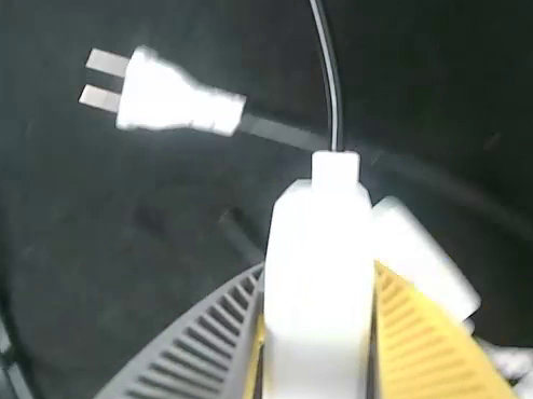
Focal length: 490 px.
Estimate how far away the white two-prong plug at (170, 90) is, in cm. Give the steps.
Real span ≈ 5.3 cm
Opposite edges: (85, 85), (237, 94)
Span in the image = √((237 - 85)² + (94 - 85)²) = 152 px
Depth = focal length · real span / span in the image = 490 · 5.3 / 152 = 17.1 cm
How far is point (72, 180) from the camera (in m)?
0.181
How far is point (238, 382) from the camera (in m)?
0.093
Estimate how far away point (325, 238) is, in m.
0.116
